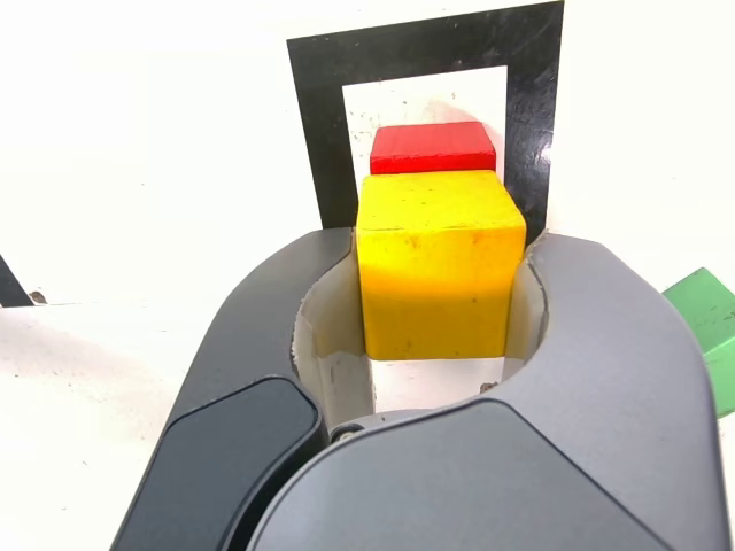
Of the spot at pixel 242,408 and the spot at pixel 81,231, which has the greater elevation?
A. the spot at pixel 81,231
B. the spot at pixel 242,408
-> B.
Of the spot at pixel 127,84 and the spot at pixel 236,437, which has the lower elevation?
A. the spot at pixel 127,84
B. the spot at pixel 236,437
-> A.
